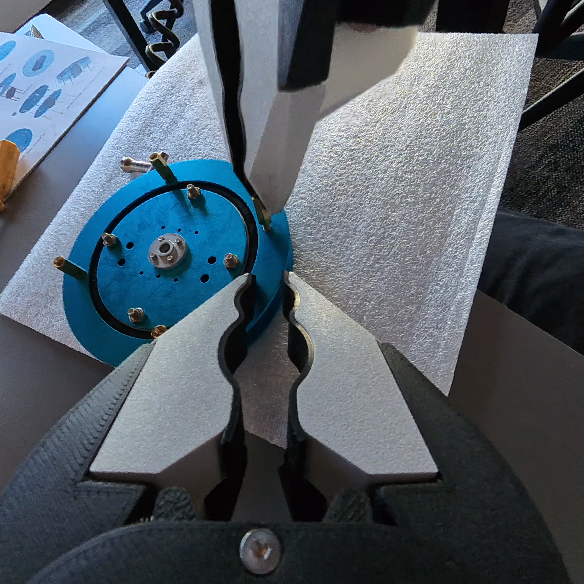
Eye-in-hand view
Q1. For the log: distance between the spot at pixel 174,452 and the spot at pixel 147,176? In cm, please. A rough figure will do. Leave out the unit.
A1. 17

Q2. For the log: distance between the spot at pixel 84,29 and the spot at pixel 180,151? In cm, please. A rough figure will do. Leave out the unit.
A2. 277

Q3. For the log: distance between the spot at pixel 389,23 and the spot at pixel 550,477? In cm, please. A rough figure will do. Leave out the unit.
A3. 15

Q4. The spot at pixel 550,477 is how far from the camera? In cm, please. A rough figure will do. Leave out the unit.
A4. 12

